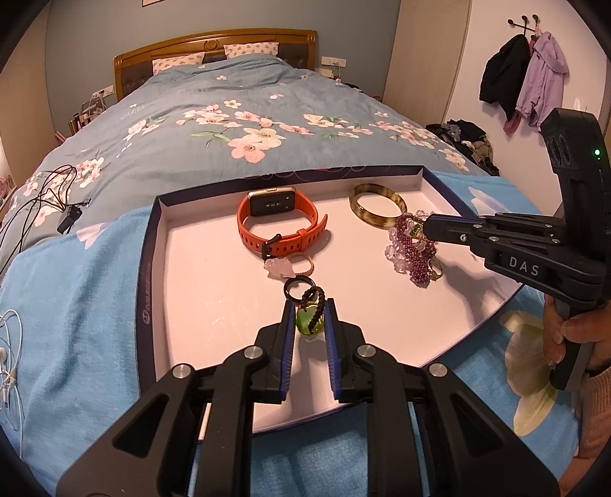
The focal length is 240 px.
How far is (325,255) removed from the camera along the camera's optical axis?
0.18 metres

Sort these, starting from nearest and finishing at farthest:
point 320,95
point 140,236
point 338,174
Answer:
1. point 140,236
2. point 338,174
3. point 320,95

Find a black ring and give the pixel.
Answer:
[300,287]

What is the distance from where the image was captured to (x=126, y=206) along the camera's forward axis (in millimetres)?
294

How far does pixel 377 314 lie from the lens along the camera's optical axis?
0.15 metres

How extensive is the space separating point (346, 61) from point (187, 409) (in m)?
2.57

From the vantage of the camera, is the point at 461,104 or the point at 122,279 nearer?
the point at 122,279

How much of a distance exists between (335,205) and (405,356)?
15.1cm

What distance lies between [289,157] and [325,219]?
0.28 m

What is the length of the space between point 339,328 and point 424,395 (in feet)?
0.15

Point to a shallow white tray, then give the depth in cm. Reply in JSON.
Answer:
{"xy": [147, 291], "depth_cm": 12.2}

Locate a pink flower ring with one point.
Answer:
(281, 267)

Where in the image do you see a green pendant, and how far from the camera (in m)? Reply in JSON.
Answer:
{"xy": [304, 323], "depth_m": 0.132}

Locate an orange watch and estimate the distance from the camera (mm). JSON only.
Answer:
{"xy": [281, 221], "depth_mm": 205}

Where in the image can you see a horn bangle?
(378, 208)

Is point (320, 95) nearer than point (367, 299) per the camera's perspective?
No

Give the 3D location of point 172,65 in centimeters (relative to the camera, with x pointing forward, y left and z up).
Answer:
(116.4, 101.9, 139.0)

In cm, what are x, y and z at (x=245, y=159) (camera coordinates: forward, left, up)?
(38.8, 10.6, 15.7)

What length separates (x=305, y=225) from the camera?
20.5 centimetres

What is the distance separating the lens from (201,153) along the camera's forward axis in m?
0.37

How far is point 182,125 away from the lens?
1.440 ft

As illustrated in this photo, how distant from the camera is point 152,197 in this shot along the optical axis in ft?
1.03

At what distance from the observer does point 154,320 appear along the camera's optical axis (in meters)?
0.12
